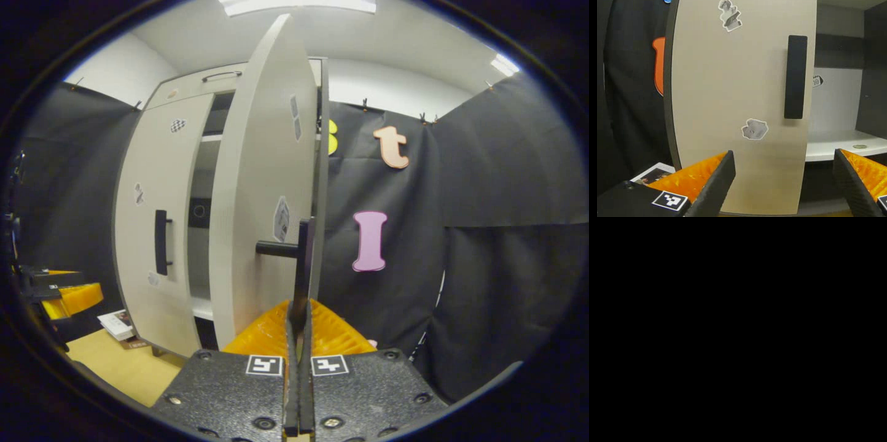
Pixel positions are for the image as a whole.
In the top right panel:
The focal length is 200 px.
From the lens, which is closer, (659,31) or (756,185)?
(756,185)

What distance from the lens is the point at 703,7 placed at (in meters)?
0.289

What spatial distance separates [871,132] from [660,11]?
91.8cm

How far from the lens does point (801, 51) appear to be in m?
0.267

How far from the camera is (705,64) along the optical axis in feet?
1.038

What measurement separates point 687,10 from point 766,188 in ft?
1.329

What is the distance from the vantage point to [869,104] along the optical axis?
526 mm

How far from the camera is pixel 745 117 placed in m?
0.336

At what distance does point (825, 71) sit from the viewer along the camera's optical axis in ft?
1.900

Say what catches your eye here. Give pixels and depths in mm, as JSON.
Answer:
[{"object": "black vertical bar handle", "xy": [796, 76], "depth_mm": 280}]

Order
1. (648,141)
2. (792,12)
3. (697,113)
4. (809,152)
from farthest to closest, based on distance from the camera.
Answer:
(648,141) > (809,152) > (697,113) > (792,12)

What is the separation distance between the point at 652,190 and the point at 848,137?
0.561 metres

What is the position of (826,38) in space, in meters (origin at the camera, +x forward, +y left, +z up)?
(0.545, -0.262, 0.246)

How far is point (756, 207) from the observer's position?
0.399 meters

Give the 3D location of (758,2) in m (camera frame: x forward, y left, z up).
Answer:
(0.278, -0.020, 0.193)

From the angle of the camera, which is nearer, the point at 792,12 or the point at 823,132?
the point at 792,12

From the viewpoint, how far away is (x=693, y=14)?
11.55 inches

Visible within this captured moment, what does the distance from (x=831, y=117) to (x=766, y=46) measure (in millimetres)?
443
